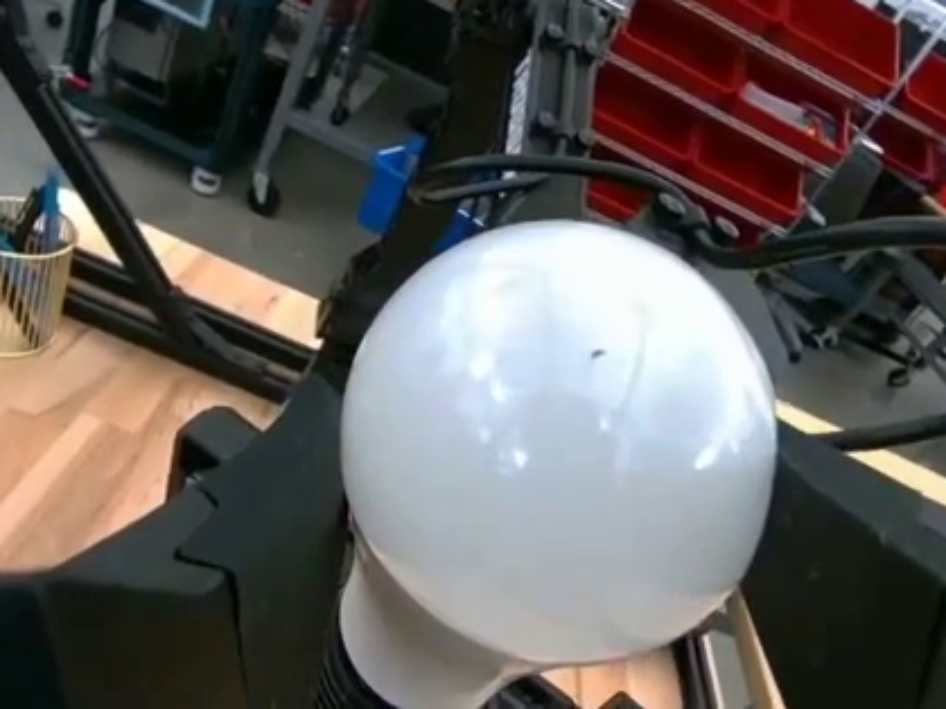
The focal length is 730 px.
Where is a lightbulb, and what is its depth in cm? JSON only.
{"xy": [563, 434], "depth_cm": 8.1}
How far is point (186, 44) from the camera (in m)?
2.301
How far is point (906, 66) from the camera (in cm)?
309.6
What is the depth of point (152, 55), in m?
2.325
